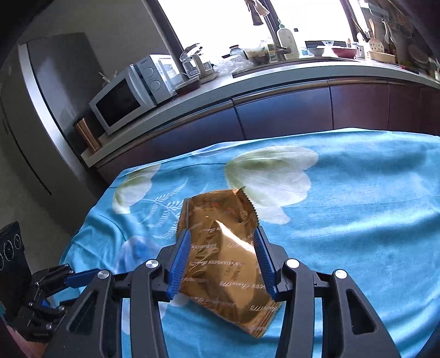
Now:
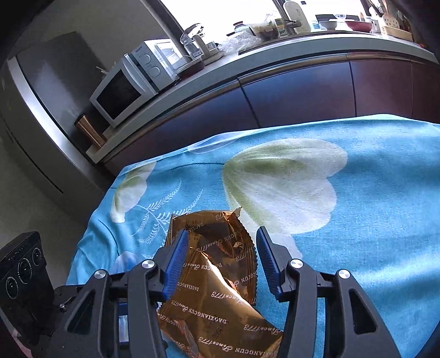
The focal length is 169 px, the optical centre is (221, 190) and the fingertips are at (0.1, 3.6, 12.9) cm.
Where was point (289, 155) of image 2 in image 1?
[276, 157]
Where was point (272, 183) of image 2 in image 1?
[265, 175]
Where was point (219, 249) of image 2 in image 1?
[228, 217]
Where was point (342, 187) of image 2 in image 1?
[314, 176]
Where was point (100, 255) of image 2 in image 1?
[102, 246]
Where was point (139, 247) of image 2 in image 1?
[149, 231]
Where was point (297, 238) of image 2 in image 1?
[285, 208]
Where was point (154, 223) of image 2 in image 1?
[163, 210]
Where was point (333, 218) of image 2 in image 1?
[309, 195]
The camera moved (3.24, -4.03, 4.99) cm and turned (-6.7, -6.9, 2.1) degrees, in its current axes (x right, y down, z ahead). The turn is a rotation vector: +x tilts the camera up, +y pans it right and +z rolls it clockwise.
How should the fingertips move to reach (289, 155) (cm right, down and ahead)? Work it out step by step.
Same point in image 1: (276, 157)
Lens distortion: small
Corrected for the turn = (276, 157) rotated by (6.7, 6.9, -2.1) degrees = (300, 131)
Shift in y = 131 - 155 = -24 px
Pixels from centre = 131 - 190 = -59 px
Depth = (focal length * move down - pixels from centre * move ahead) / shift = (169 * (-4.03) - (-59) * 4.99) / (-24) = (-681.07 - (-294.41)) / (-24) = -386.66 / (-24) = 16.1 cm
Right of the camera ~ 7.0 cm
Down from the camera ~ -3.6 cm
From the fingertips = (right, down, depth) - fingertips = (7.0, -3.6, 16.1) - (0.1, 3.6, 12.9) = (6.9, -7.2, 3.2) cm
Is that point where the fingertips would close? no
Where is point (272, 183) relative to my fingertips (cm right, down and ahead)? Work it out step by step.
Same point in image 1: (265, 175)
Lens distortion: small
Corrected for the turn = (265, 175) rotated by (6.7, 6.9, -2.1) degrees = (288, 152)
Shift in y = 152 - 183 = -31 px
Pixels from centre = 152 - 190 = -38 px
Depth = (focal length * move down - pixels from centre * move ahead) / shift = (169 * (-4.03) - (-38) * 4.99) / (-31) = (-681.07 - (-189.62)) / (-31) = -491.45 / (-31) = 15.9 cm
Right of the camera ~ 5.0 cm
Down from the camera ~ -0.7 cm
From the fingertips = (right, down, depth) - fingertips = (5.0, -0.7, 15.9) - (0.1, 3.6, 12.9) = (4.9, -4.3, 3.0) cm
Is that point where the fingertips would close? no
